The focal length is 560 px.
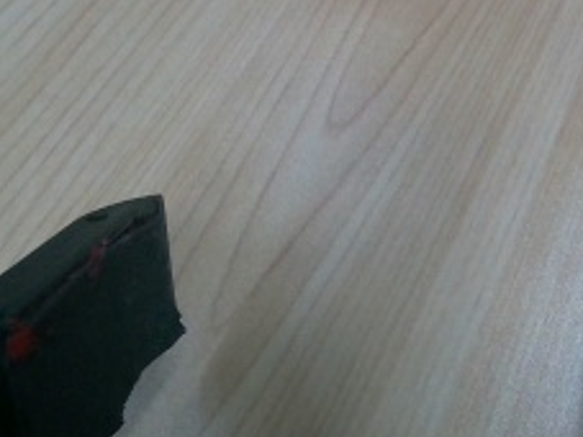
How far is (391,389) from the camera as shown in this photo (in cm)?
10.2

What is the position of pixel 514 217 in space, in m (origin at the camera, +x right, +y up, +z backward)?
(0.046, 0.000, -0.111)

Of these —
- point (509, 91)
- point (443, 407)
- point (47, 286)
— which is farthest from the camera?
point (509, 91)

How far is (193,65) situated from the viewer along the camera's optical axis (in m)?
0.144

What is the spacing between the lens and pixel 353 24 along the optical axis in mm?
140

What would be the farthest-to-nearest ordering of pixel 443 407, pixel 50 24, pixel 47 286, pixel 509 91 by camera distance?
pixel 50 24 → pixel 509 91 → pixel 443 407 → pixel 47 286

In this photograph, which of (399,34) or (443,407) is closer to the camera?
(443,407)

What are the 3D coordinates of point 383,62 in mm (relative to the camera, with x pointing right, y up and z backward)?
(23, 38, -133)

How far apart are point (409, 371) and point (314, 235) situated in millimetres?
34

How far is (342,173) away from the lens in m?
0.123

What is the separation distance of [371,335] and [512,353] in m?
0.027

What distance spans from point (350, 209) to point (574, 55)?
0.066 m

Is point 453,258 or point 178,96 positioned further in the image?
point 178,96

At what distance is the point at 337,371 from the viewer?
0.105 meters

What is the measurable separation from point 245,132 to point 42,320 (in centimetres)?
7.5

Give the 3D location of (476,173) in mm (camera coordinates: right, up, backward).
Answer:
(40, 10, -116)

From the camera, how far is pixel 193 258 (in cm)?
12.1

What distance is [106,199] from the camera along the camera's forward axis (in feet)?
0.431

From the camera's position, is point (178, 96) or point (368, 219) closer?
point (368, 219)

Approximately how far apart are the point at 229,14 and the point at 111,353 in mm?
101

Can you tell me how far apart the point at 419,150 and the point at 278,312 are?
1.83 inches

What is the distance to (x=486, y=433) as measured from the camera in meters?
0.095

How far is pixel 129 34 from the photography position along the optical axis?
15.2 centimetres
